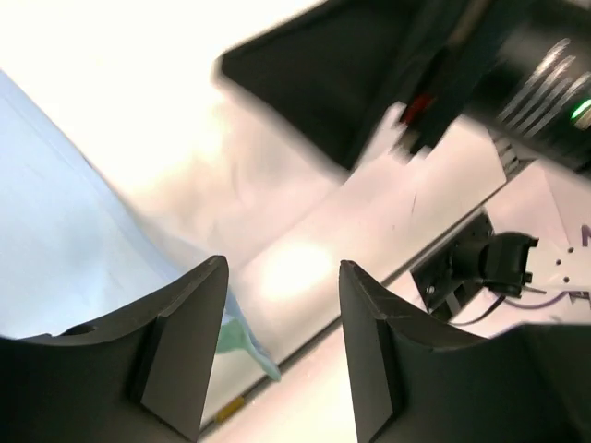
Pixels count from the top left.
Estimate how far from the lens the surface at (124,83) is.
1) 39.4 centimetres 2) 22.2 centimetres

1

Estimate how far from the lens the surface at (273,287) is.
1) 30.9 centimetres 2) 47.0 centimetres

2

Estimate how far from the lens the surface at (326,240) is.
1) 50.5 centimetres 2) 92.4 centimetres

1

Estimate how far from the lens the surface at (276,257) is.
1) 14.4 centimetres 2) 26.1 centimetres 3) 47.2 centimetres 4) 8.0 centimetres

3

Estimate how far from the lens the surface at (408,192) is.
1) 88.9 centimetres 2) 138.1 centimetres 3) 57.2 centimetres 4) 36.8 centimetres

3

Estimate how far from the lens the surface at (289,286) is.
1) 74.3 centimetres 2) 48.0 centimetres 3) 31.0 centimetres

2

